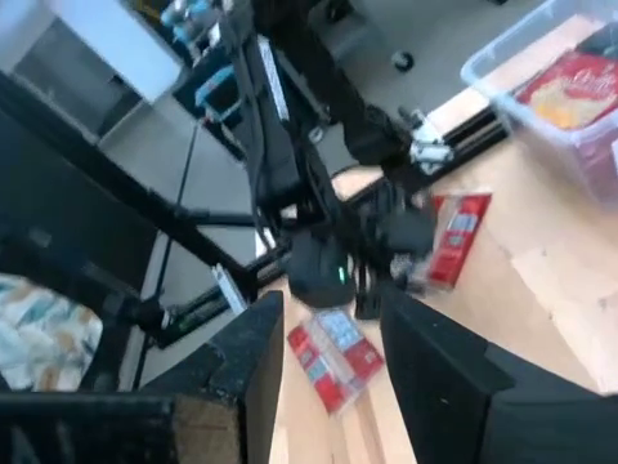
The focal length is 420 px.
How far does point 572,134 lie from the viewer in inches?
16.33

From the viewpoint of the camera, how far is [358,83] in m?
2.961

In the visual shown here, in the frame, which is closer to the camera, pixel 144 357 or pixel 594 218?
pixel 594 218

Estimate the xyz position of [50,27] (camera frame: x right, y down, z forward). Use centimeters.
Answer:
(-291.2, -229.8, 452.6)

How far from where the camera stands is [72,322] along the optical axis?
2.421 meters

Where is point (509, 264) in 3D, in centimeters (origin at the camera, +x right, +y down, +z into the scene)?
(25.3, 4.2, 53.7)

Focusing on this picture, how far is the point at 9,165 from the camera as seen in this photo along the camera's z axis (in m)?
2.649

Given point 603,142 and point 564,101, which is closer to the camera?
point 603,142

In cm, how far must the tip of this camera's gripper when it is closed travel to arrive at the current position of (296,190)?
29.9

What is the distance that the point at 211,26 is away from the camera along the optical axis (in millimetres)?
2394

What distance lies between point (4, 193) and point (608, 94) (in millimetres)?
3015

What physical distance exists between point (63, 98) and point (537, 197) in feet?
18.747

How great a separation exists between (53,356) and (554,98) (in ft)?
8.354

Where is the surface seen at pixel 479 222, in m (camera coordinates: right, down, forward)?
(0.240, -0.013, 0.600)

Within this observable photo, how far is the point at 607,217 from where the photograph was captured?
0.498 meters

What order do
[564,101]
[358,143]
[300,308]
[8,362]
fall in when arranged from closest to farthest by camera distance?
[564,101] < [358,143] < [300,308] < [8,362]

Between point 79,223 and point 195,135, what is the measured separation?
200.2 cm

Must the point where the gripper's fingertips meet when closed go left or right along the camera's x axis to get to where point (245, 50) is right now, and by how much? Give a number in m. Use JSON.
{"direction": "left", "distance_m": 0.074}

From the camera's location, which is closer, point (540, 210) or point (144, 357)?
point (540, 210)

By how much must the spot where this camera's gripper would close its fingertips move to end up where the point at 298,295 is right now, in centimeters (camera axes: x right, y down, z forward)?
(-1.7, 4.6, 31.5)

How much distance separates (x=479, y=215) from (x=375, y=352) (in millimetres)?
242

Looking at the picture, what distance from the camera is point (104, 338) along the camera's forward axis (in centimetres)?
257.1

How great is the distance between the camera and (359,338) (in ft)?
1.949

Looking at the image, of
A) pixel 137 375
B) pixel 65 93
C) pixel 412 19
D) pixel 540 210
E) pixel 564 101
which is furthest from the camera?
pixel 65 93

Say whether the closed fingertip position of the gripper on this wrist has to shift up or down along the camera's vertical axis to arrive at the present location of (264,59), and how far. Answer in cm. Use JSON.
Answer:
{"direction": "up", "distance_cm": 20.0}

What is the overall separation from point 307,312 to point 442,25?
2643 millimetres

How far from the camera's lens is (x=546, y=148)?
522mm
